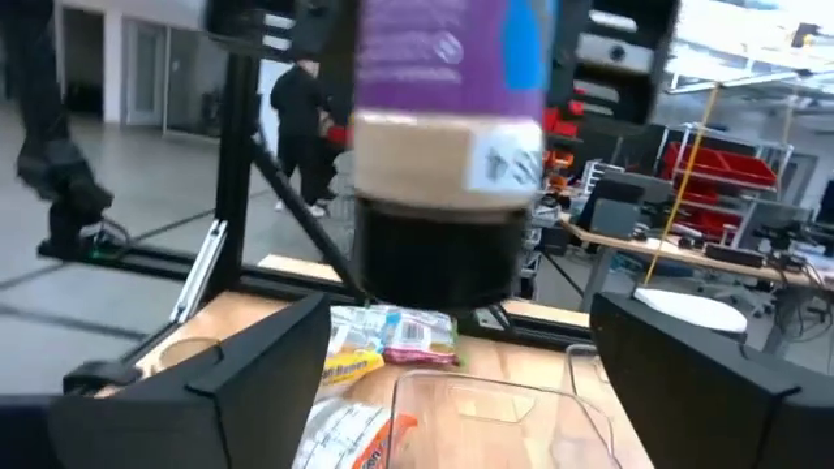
tool-frame up/down offset to the black cap: 0.023 metres up.
